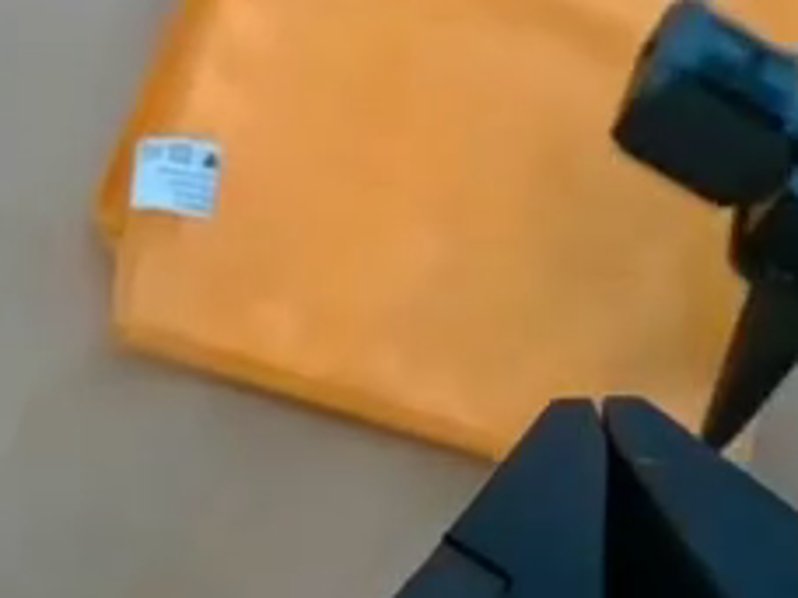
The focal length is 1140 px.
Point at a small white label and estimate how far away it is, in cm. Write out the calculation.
Position in the image: (176, 176)
Edges: (131, 176), (218, 176)
Apparent size = 218 - 131 = 87 px
Actual size ≈ 2.3 cm
Depth = focal length * actual size / apparent size = 1140 * 2.3 / 87 = 30.1 cm
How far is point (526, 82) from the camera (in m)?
0.356
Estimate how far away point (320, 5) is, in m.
0.339
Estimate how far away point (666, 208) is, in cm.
35.9
